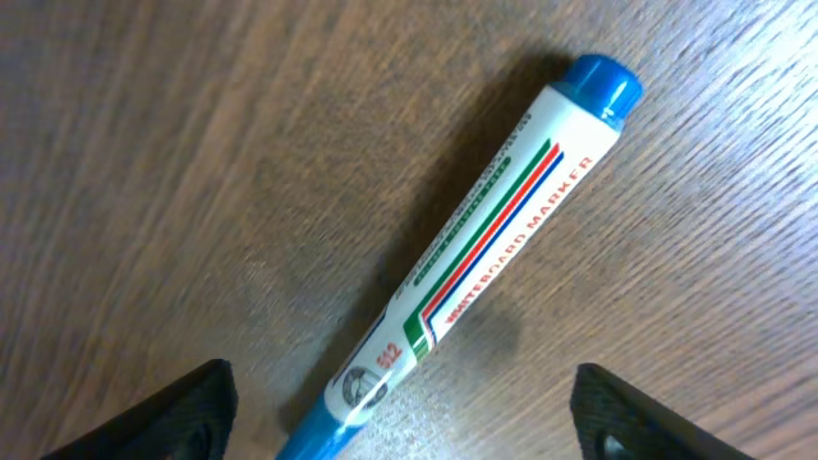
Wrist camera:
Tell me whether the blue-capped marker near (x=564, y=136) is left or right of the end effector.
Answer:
I'm going with right.
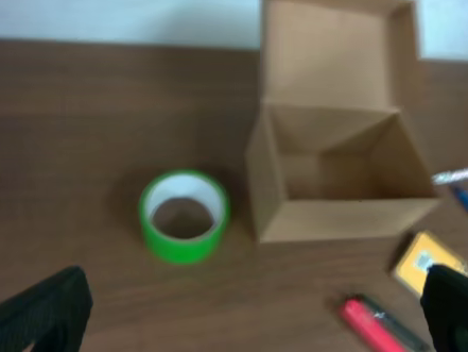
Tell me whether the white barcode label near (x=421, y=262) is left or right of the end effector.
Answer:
I'm going with right.
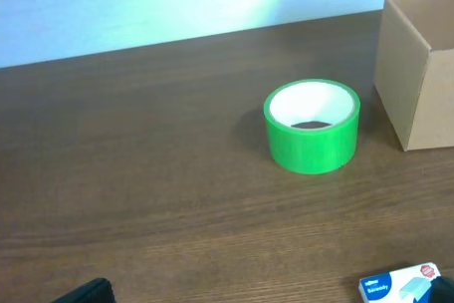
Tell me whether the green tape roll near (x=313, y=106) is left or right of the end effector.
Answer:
I'm going with right.
